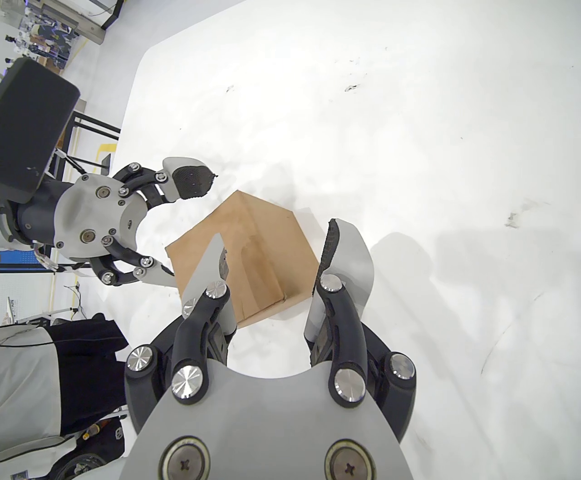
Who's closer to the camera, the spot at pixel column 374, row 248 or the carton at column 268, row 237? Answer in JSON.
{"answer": "carton at column 268, row 237"}

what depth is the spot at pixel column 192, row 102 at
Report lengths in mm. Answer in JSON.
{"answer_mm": 331}

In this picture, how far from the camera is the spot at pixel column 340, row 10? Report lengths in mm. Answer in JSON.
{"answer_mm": 197}

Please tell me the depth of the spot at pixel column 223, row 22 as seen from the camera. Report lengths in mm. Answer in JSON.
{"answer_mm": 305}

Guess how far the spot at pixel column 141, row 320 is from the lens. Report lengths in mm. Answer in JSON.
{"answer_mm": 371}

